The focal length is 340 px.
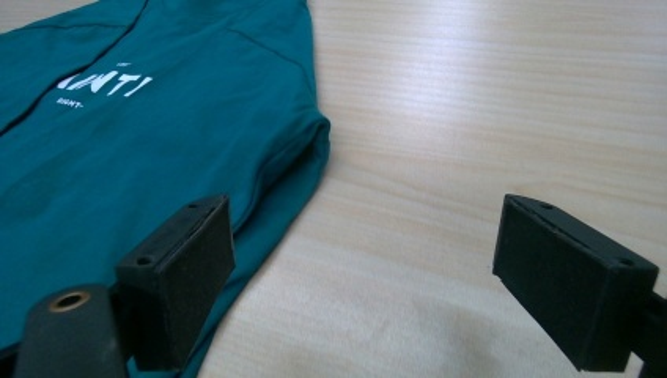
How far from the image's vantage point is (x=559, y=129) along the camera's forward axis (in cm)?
17.5

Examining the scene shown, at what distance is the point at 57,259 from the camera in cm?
15.6

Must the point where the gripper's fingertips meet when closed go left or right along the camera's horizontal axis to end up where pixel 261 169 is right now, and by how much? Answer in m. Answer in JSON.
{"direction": "left", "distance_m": 0.041}

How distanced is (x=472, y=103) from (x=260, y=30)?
167 millimetres

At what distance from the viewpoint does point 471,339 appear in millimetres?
118

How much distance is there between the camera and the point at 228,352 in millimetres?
125

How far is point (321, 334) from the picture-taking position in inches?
4.93

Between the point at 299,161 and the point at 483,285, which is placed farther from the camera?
the point at 299,161

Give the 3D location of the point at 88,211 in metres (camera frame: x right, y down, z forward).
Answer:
(-0.123, 0.011, 0.171)

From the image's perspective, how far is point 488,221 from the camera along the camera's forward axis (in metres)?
0.147

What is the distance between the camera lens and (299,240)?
152 mm

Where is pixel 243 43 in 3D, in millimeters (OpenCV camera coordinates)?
(-67, -109, 255)

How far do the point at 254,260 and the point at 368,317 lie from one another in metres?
0.052

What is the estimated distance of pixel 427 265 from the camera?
13.7cm

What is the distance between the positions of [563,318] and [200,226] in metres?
0.083

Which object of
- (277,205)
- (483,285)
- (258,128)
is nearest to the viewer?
(483,285)

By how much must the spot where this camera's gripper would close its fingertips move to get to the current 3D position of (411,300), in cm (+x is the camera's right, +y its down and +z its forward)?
(2.1, 3.5, 1.7)

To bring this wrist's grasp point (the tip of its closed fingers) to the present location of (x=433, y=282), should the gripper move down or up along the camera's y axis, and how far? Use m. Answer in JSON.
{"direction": "down", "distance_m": 0.030}

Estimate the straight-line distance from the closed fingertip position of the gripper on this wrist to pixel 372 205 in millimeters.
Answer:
47

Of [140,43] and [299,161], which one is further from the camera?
[140,43]

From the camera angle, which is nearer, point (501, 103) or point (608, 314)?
point (608, 314)

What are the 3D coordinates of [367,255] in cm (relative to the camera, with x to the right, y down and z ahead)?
(1.4, 2.8, 14.3)

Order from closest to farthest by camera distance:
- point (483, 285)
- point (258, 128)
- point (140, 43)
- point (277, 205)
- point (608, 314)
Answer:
point (608, 314)
point (483, 285)
point (277, 205)
point (258, 128)
point (140, 43)

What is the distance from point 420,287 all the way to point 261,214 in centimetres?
7.6

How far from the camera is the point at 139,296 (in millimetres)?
63

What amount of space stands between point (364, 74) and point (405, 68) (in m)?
0.027

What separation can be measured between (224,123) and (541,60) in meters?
0.200
